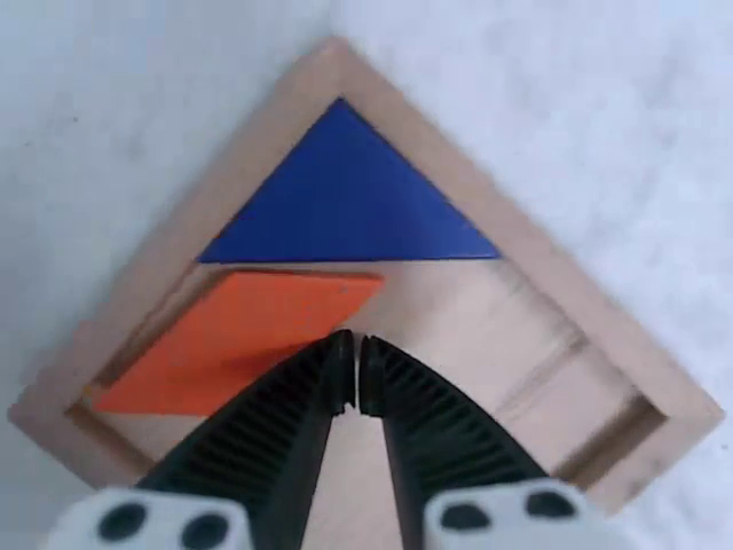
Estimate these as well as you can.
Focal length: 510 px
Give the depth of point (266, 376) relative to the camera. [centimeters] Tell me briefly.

Measured from the camera, point (266, 376) is 10.9 cm away.

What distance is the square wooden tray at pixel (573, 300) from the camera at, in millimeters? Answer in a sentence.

The square wooden tray at pixel (573, 300) sits 123 mm from the camera.

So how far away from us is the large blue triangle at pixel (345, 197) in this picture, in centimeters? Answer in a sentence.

From the viewpoint of this photo, the large blue triangle at pixel (345, 197) is 11.8 cm away.

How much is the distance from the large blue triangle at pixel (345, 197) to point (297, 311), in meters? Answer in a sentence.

The distance separating the large blue triangle at pixel (345, 197) and point (297, 311) is roughly 0.029 m.

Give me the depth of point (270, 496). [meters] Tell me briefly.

The camera is separated from point (270, 496) by 0.080 m.

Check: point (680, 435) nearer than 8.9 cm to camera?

no

